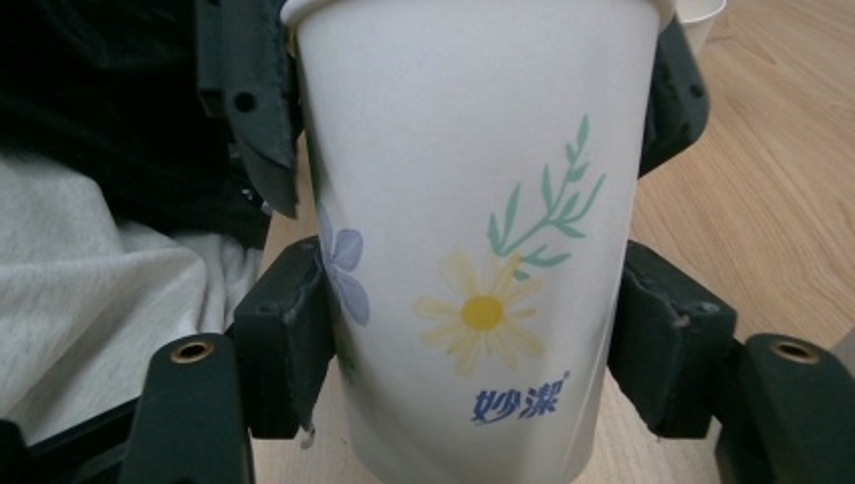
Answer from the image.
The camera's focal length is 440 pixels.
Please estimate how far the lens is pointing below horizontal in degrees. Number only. 48
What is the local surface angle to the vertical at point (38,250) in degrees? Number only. 30
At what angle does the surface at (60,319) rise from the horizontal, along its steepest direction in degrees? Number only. 62
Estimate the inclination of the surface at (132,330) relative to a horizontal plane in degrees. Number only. 19
